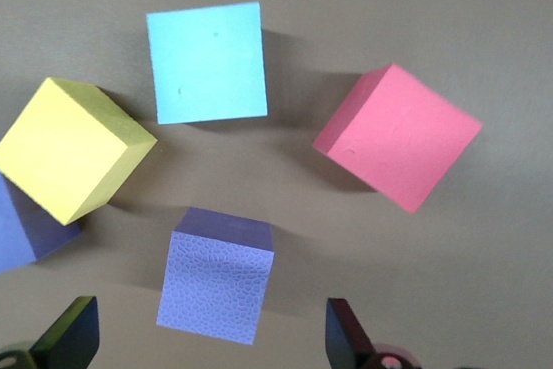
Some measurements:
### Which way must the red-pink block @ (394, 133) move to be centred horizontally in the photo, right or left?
left

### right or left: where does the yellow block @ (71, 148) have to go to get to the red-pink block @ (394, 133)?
right

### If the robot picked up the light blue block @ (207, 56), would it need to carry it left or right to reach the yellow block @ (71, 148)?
left

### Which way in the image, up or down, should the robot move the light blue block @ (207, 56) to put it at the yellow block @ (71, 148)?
down

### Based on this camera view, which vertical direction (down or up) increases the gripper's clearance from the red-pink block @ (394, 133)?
down

